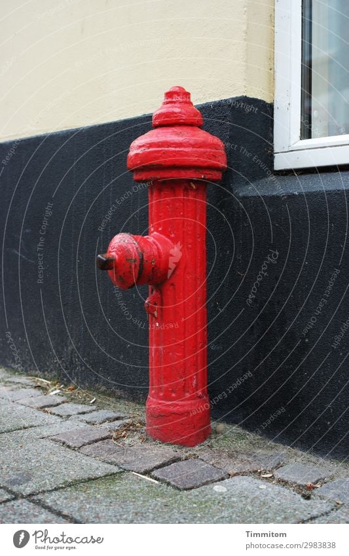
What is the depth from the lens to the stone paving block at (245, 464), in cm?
225.0
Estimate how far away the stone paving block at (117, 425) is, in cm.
268.2
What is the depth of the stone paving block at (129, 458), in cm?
229.9
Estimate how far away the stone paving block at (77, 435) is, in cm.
253.3
